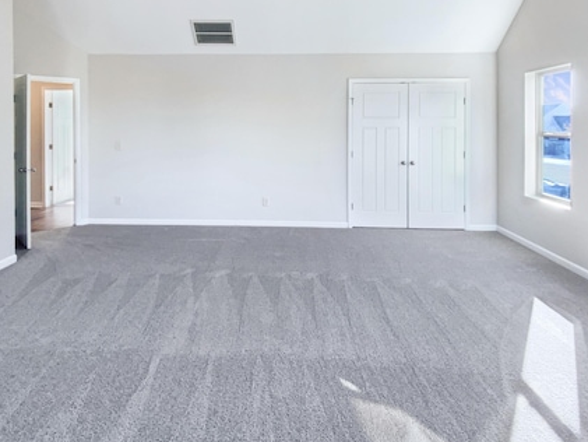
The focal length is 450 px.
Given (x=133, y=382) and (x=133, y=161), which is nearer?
(x=133, y=382)

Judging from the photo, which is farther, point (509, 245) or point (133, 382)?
point (509, 245)

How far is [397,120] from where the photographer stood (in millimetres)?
6291

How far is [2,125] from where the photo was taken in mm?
3964

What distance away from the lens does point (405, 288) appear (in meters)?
3.80

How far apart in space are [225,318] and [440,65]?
491 cm

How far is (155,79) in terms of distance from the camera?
6.29 m

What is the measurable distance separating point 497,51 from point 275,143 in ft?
10.6

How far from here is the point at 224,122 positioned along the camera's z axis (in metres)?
6.36

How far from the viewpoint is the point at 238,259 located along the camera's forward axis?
4.65 m

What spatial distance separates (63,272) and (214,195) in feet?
8.85

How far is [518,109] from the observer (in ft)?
18.2

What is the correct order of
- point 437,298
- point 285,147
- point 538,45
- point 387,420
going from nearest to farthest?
1. point 387,420
2. point 437,298
3. point 538,45
4. point 285,147

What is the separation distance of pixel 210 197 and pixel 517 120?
4139mm

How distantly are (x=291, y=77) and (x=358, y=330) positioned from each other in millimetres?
4349

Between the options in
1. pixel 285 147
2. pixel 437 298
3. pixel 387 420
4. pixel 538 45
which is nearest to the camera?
pixel 387 420

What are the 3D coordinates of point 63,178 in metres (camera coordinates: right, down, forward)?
(-4.57, -0.85, 8.64)

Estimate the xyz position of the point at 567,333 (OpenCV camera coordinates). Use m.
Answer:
(1.72, 0.71, 2.92)

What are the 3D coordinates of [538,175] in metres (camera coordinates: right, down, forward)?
(2.85, -0.54, 5.38)

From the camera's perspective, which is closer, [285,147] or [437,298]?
[437,298]

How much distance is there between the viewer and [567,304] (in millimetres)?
3458

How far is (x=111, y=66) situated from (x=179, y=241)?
2848 mm

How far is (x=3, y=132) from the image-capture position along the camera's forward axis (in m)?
3.99
